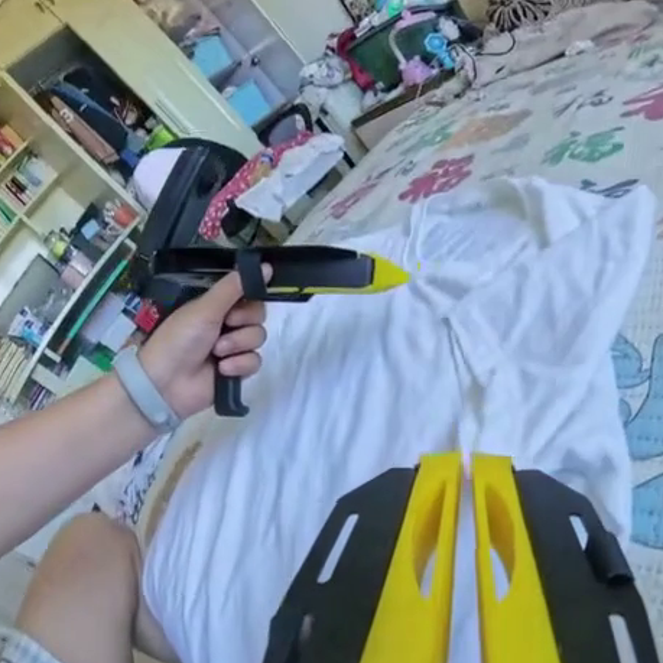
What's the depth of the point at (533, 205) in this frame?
Approximately 16.1 inches
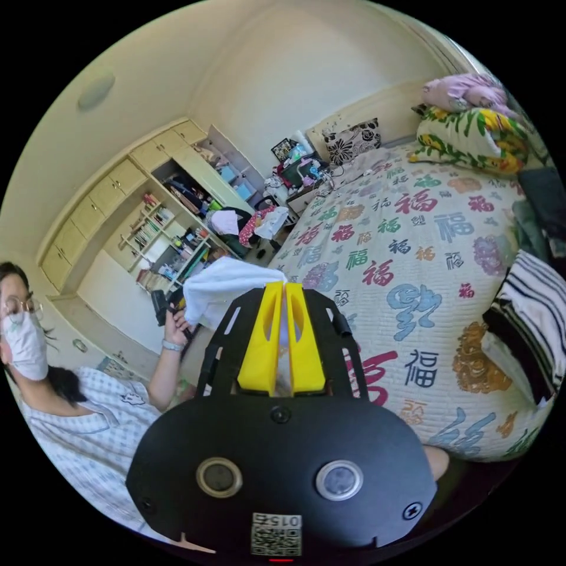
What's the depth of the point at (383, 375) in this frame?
Approximately 13.3 inches
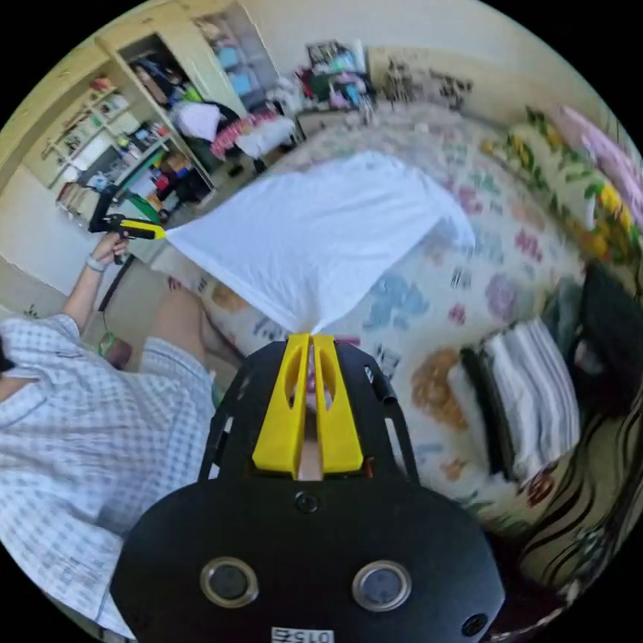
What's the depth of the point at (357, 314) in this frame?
Approximately 21.9 inches
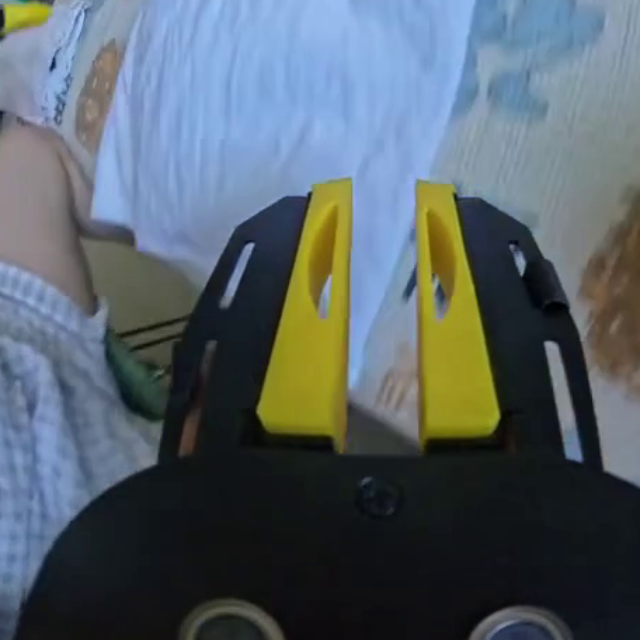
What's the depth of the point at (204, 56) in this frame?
Approximately 14.0 inches
